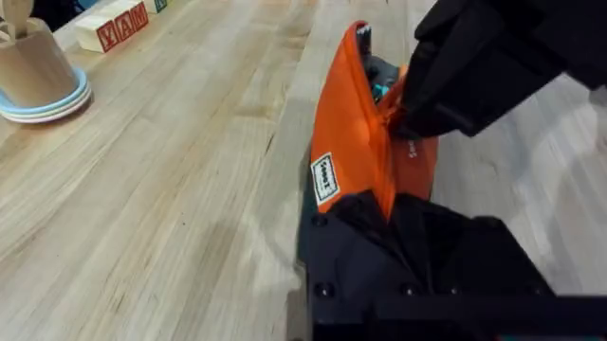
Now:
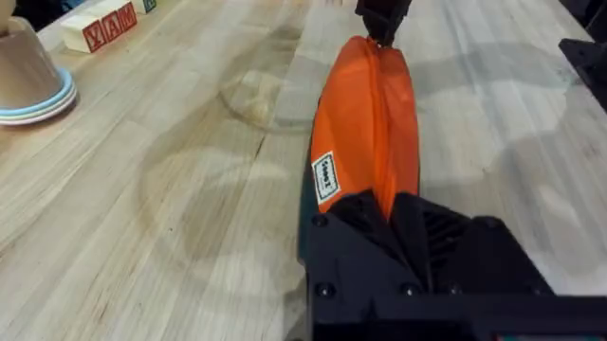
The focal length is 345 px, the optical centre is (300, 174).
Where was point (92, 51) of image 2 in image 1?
[106, 51]
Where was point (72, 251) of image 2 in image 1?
[89, 244]
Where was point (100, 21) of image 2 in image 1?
[113, 21]
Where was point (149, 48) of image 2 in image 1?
[160, 47]
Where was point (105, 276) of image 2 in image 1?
[121, 268]
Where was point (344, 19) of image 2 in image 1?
[354, 15]
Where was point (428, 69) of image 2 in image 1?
hidden
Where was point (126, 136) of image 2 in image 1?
[139, 134]
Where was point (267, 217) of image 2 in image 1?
[278, 212]
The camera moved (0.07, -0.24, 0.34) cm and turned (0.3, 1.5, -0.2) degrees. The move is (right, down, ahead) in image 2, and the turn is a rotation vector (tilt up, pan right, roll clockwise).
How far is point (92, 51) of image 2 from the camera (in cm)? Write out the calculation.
In image 1: (106, 51)
Lens distortion: small
With the camera's turn undone = (106, 51) rotated by (-0.3, -1.5, 0.2) degrees = (95, 50)
Shift in x = 95 - 92 = 3 px, too small to triangulate
Depth by eye ~ 40.4 cm
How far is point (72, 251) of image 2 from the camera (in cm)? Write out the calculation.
In image 1: (89, 244)
Lens distortion: small
With the camera's turn undone = (89, 244) rotated by (-0.3, -1.5, 0.2) degrees = (76, 246)
Shift in y = 246 - 251 = -5 px, too small to triangulate
Depth by eye ~ 23.6 cm
